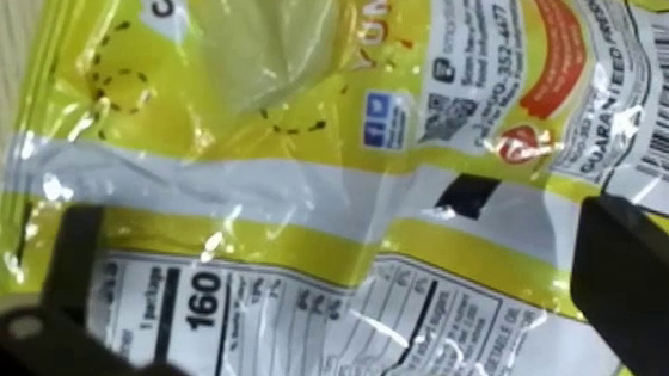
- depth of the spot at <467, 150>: 179 mm
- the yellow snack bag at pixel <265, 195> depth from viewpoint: 168 mm
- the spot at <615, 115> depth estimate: 185 mm
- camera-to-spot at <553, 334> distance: 193 mm
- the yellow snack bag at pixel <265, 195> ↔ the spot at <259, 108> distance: 17 mm
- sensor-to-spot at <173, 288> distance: 170 mm
